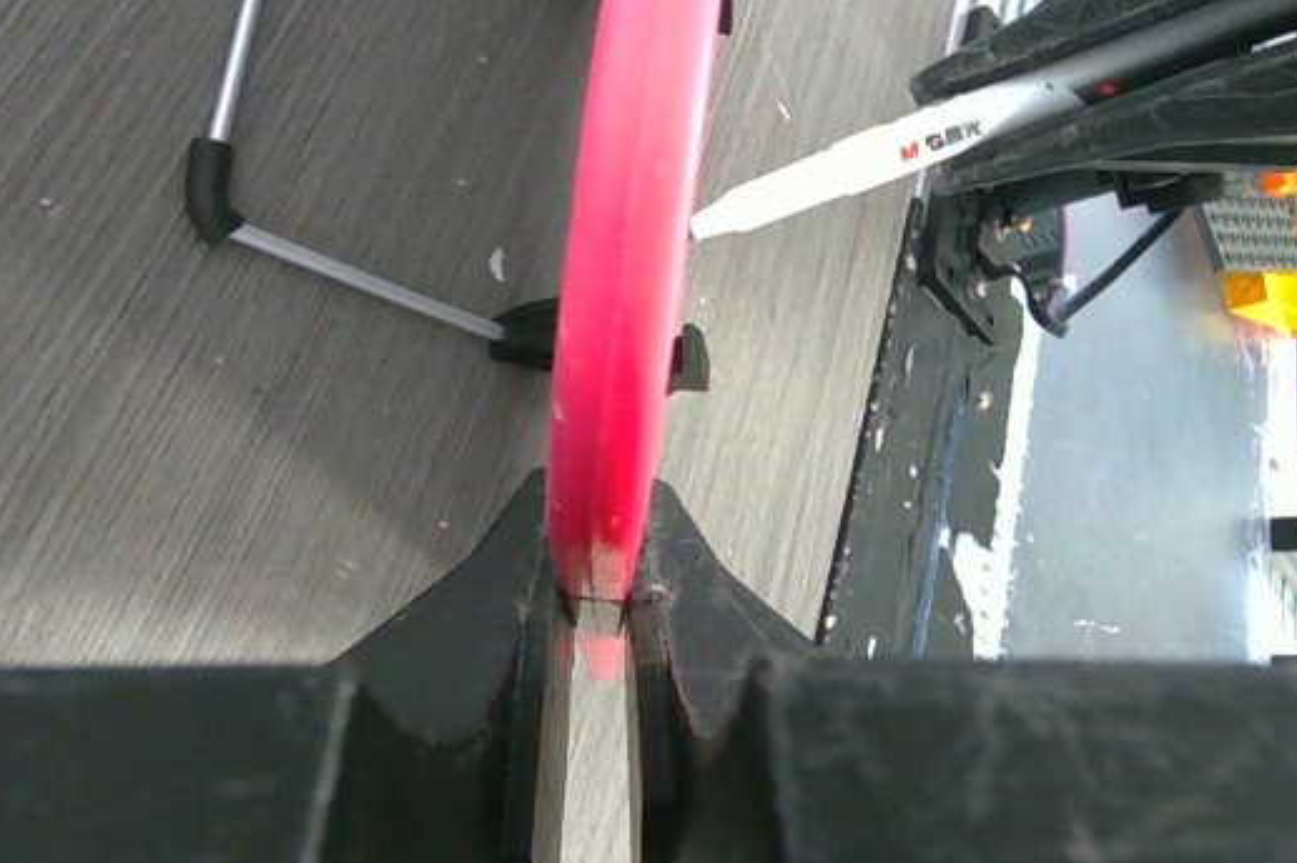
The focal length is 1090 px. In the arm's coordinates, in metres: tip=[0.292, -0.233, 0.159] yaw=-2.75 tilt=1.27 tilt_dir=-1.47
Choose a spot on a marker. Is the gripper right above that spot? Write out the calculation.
Marker: at (942, 131)
Where the gripper would land: (179, 572)
Gap right in the image ≈ 0.061 m
Gap up in the image ≈ 0.069 m
Image right, in the arm's axes = (cos(yaw), sin(yaw)) = (cos(-2.75), sin(-2.75)) = (-0.924, -0.382)
Image up, in the arm's axes = (-sin(yaw), cos(yaw)) = (0.382, -0.924)
Move = gap right × image right + gap up × image up = 0.061 × (-0.924, -0.382) + 0.069 × (0.382, -0.924) = (-0.030, -0.087) m
Target = tip + move = (0.292, -0.233) + (-0.030, -0.087) = (0.262, -0.320) m
Distance to move = √((-0.030)² + (-0.087)²) = 0.092 m
Lined up (within 0.02 m)? 0.092 ≥ 0.02, so no
